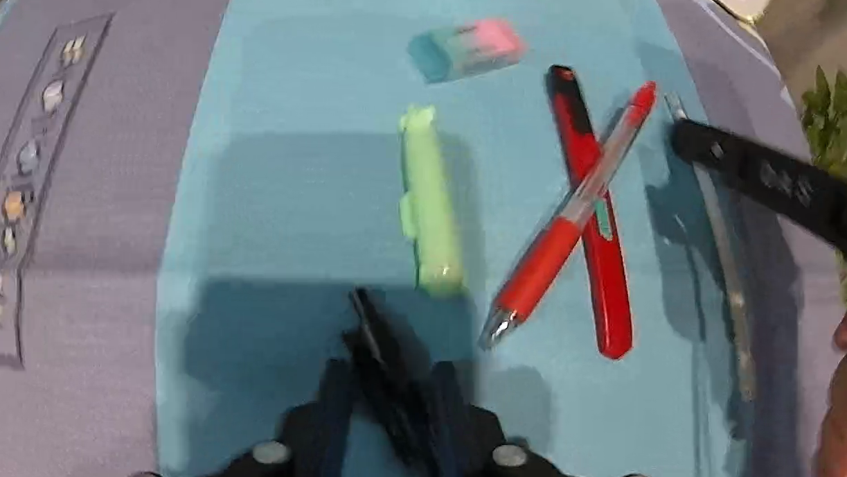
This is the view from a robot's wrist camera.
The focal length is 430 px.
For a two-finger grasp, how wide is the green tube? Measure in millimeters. 17
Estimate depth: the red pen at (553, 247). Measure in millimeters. 129
